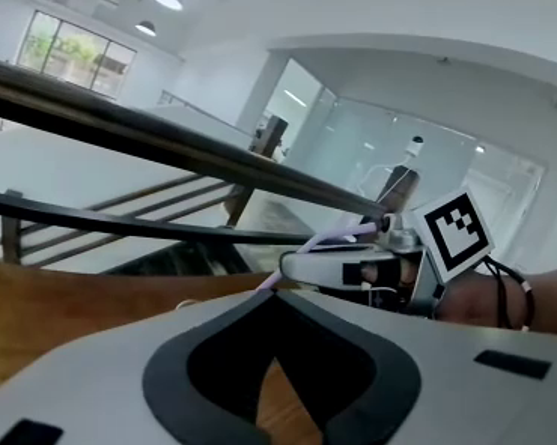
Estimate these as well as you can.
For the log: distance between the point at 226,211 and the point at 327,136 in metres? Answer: 2.56 metres.
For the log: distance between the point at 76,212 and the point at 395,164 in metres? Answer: 3.62 metres.
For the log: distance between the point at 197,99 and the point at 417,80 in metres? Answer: 4.01 metres.
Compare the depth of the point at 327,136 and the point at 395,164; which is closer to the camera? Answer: The point at 395,164.
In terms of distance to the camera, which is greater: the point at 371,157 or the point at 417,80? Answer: The point at 371,157.
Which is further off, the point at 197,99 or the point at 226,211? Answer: The point at 197,99.
